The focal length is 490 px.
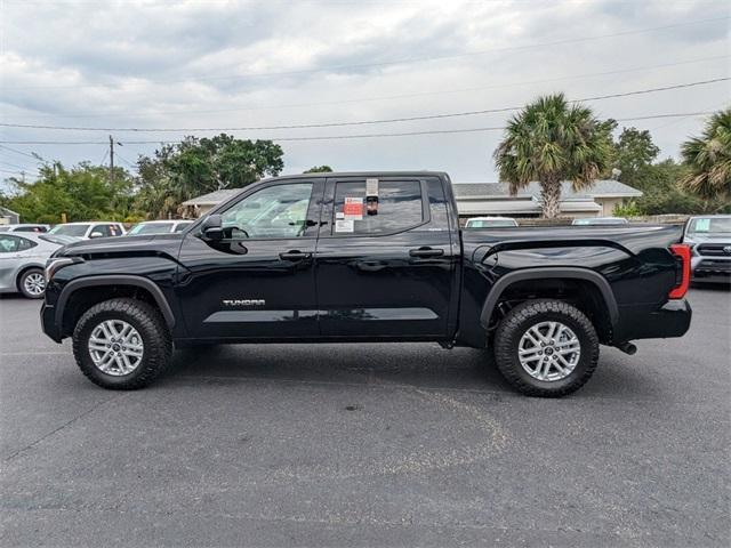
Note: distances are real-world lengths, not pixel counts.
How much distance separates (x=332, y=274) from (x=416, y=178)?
1.16 meters

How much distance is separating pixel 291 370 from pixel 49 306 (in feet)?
7.47

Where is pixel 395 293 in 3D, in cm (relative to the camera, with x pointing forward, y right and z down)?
(419, 26, 17)

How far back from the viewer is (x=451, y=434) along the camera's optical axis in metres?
3.52

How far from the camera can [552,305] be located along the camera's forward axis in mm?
4133

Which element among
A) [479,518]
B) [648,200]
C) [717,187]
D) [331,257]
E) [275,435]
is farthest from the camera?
[648,200]

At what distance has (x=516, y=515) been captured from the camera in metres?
2.56

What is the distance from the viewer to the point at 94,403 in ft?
13.7

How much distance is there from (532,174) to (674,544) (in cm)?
1853

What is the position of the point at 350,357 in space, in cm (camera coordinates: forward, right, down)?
(540, -17, 93)

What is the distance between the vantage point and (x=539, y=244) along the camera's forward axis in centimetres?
409

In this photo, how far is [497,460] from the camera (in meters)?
3.14

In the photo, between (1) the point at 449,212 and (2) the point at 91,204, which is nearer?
(1) the point at 449,212

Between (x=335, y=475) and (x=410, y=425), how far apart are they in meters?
0.87

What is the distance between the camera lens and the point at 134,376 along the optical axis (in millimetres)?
4383

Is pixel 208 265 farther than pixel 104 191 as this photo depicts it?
No

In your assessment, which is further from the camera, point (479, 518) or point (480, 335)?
point (480, 335)

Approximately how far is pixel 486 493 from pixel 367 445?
0.88 metres

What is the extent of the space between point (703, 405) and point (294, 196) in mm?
3830

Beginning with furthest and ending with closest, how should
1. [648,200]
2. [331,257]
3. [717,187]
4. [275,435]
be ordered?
[648,200] > [717,187] > [331,257] > [275,435]

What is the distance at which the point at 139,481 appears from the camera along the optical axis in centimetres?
294

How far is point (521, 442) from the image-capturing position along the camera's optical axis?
3.37 metres

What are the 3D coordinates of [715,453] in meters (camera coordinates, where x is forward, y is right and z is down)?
(3.17, 2.26, 1.16)
